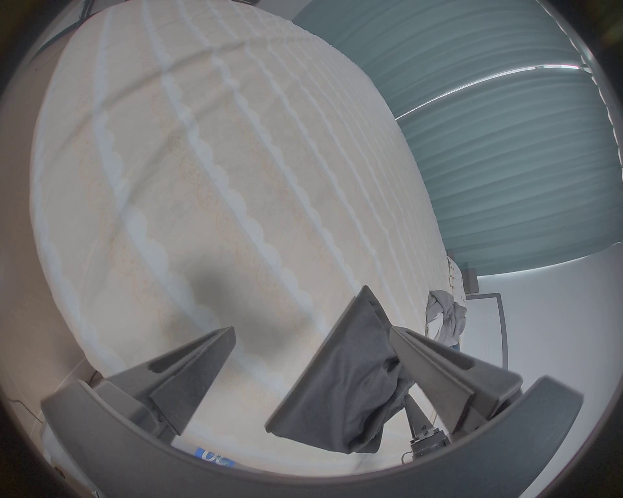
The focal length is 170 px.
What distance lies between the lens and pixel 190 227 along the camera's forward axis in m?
0.109

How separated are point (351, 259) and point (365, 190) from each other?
14.9 cm

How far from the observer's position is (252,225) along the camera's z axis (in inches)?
5.74

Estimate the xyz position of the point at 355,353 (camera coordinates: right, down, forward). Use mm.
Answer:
(56, 130, 186)

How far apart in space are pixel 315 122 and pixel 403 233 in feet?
1.095

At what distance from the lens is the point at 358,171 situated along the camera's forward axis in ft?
0.961

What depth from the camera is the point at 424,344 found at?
0.060m

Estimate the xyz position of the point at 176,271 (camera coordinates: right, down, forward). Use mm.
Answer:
(-94, 15, 98)

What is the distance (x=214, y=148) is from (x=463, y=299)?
1478 mm

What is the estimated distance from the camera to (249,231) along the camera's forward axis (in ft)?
0.468

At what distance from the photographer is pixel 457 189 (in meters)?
1.107

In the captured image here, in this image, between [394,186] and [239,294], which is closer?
[239,294]

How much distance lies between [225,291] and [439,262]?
3.431 feet

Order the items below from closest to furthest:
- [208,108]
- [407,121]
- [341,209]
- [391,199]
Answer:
[208,108]
[341,209]
[391,199]
[407,121]

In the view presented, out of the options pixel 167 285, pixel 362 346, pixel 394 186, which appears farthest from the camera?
pixel 394 186

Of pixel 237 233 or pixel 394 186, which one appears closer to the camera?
pixel 237 233

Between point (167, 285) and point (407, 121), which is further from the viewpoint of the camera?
point (407, 121)

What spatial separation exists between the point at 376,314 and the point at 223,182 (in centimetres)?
25.7

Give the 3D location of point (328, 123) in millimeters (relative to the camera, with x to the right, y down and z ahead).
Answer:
(32, -227, 259)

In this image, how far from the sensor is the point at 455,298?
2.861ft

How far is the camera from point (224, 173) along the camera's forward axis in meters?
0.133

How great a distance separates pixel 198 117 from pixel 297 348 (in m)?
0.246

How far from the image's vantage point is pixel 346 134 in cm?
29.6
